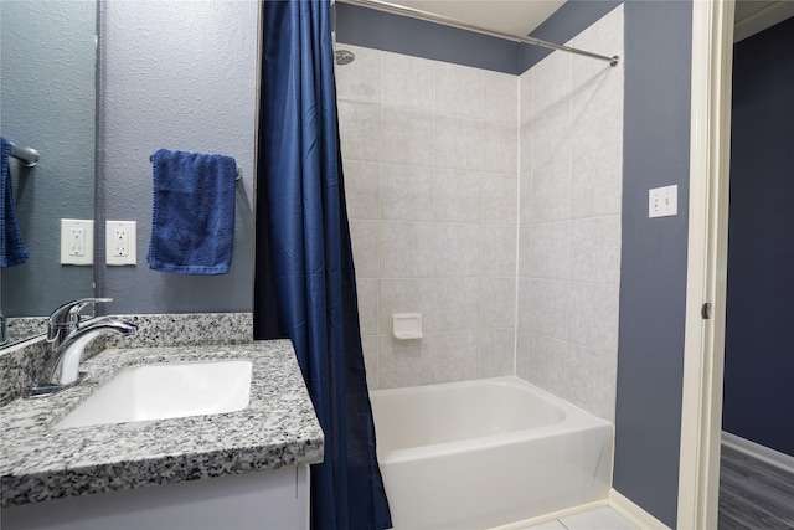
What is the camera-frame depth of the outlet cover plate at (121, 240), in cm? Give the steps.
Edge pixels: (121, 220), (121, 266)
Actual size parallel to the image plane ≈ 12.7 cm
Size in pixels = 266 - 220 = 46 px
Focal length ≈ 380 px
Depth = focal length * actual size / size in pixels = 380 * 12.7 / 46 = 104.9 cm
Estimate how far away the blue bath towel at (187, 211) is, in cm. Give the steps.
Edge pixels: (192, 152), (192, 274)
Actual size parallel to the image plane ≈ 34.2 cm
Size in pixels = 274 - 152 = 122 px
Depth = focal length * actual size / size in pixels = 380 * 34.2 / 122 = 106.5 cm
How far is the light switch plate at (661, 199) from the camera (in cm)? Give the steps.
Edge pixels: (663, 186), (663, 217)
Actual size parallel to the image plane ≈ 11.5 cm
Size in pixels = 217 - 186 = 31 px
Depth = focal length * actual size / size in pixels = 380 * 11.5 / 31 = 141.0 cm
